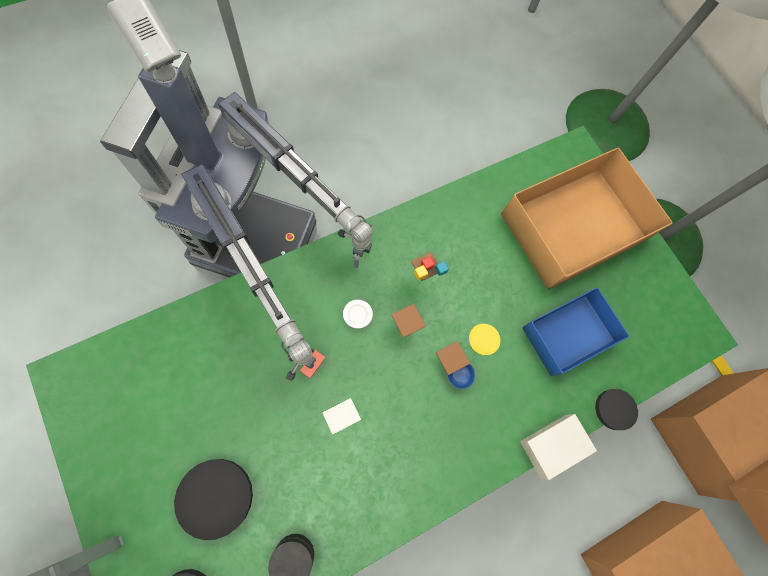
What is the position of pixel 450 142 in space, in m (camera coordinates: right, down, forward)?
(0.440, -0.962, 3.115)

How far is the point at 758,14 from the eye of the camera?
196.3cm

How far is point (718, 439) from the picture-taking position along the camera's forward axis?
91.13 inches

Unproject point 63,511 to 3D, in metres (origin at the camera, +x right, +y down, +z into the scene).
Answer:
(-1.572, 1.096, 2.309)

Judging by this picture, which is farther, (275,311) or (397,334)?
(397,334)

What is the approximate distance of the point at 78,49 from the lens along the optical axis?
310.3 centimetres

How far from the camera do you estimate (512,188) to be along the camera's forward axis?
214.9 cm

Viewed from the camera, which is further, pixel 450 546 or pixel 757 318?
pixel 757 318

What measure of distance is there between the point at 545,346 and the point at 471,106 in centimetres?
201.6

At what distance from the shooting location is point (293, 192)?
114.84 inches

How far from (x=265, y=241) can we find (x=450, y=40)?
81.20 inches

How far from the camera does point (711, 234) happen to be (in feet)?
10.05

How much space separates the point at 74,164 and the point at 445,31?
8.602ft

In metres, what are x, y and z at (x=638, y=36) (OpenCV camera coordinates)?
(1.903, -1.880, 3.520)

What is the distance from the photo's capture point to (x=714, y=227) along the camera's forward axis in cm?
308.0

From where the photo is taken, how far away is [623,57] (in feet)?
11.31

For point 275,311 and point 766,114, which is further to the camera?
point 766,114

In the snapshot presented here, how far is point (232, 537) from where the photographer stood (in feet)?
5.40

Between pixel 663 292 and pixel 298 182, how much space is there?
5.314 ft

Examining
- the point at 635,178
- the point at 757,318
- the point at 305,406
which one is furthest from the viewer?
the point at 757,318

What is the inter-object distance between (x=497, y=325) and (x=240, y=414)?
107.4cm

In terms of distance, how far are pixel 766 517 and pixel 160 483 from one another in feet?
8.43

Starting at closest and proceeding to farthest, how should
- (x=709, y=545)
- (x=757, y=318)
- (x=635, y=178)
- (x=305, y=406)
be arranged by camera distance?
(x=305, y=406) → (x=635, y=178) → (x=709, y=545) → (x=757, y=318)
